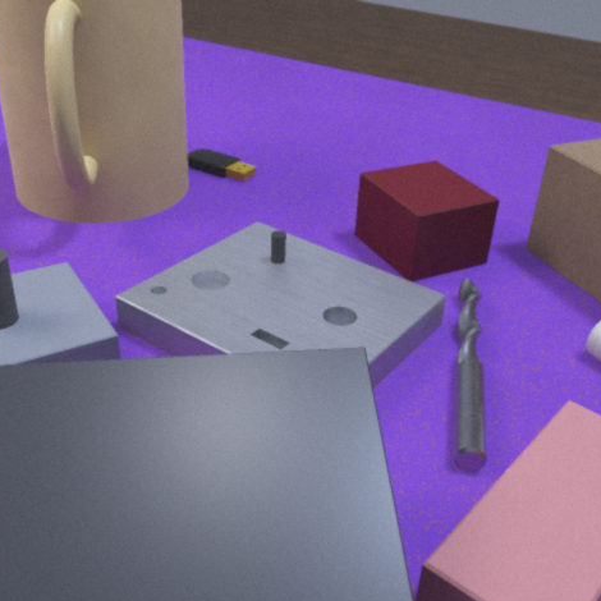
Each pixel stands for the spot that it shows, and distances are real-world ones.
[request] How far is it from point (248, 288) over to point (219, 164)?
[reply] 14 centimeters
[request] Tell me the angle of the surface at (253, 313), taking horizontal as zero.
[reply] 0°
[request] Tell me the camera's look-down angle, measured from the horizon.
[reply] 33°
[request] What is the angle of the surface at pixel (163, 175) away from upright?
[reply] 0°
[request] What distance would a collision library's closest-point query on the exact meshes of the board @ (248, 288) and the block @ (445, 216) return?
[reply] 2 centimeters
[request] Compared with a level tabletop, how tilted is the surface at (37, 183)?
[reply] 90°
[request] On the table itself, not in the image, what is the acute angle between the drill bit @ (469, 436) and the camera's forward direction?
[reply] 9°
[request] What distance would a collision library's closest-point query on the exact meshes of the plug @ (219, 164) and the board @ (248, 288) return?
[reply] 7 centimeters
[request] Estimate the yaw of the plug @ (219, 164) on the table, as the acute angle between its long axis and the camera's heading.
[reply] 60°
